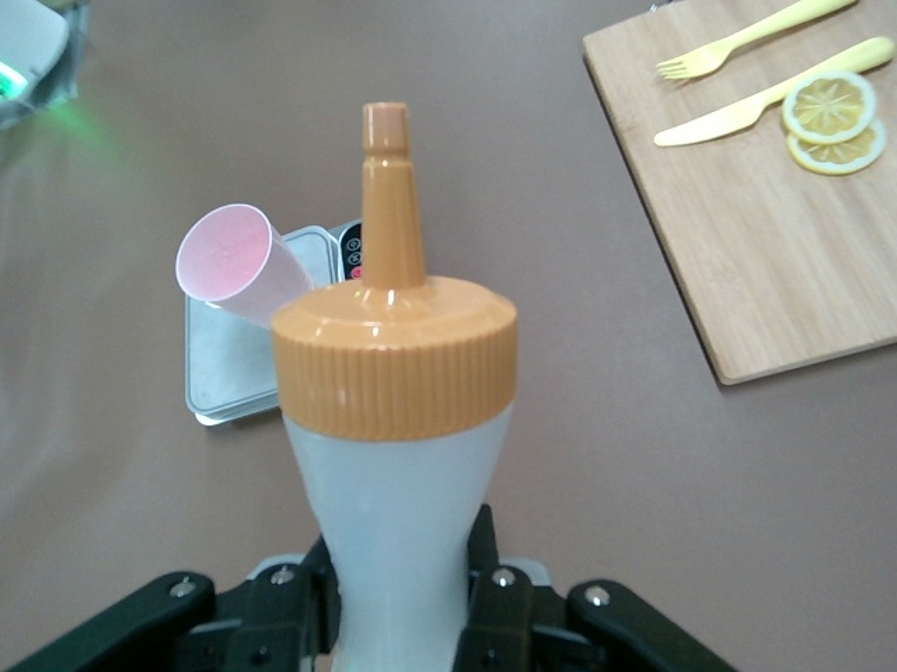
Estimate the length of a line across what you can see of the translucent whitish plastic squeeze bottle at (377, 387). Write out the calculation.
Real size ≈ 4.6 cm
Edges: (279, 387), (515, 387)
Size in pixels = 515 - 279 = 236 px
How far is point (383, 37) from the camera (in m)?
0.573
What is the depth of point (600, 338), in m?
0.402
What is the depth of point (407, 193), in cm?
10.7
